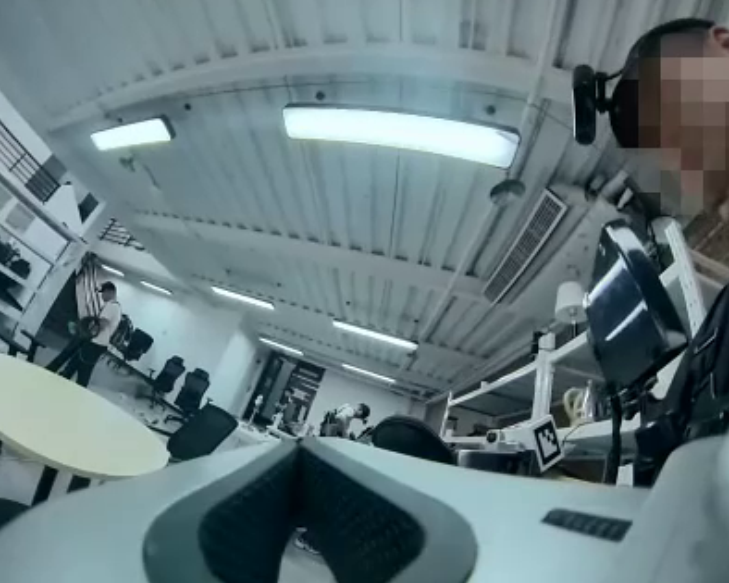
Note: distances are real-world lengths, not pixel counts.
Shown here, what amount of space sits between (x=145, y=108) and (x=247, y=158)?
154.4 centimetres

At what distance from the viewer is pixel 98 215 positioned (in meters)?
3.928

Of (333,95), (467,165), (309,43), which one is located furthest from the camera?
(467,165)

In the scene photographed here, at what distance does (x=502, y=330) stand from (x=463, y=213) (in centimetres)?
289.9

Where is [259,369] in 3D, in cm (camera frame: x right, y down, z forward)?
(-360.7, 278.1, 917.5)

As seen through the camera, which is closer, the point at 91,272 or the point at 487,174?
the point at 487,174

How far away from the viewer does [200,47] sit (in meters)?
1.850

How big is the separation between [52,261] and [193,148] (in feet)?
11.327

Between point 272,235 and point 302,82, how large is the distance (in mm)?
2680

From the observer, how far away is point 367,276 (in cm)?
490.8

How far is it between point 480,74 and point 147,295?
10.077 metres

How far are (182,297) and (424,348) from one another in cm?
744.7

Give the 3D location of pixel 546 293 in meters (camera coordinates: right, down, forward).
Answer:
(2.252, 0.010, 3.338)

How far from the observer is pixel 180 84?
2.077m

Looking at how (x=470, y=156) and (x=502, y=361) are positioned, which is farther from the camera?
(x=502, y=361)

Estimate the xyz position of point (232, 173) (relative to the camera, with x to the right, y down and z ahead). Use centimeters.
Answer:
(-175.7, -168.2, 342.3)

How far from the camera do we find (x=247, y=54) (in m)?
1.923

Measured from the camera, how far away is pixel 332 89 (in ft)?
7.289

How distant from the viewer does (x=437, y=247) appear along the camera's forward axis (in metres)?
3.782

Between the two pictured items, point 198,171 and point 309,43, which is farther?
point 198,171

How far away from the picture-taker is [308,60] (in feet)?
5.949

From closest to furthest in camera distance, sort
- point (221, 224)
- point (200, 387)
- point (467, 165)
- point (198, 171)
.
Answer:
point (467, 165)
point (198, 171)
point (221, 224)
point (200, 387)

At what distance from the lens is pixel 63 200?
6993 mm
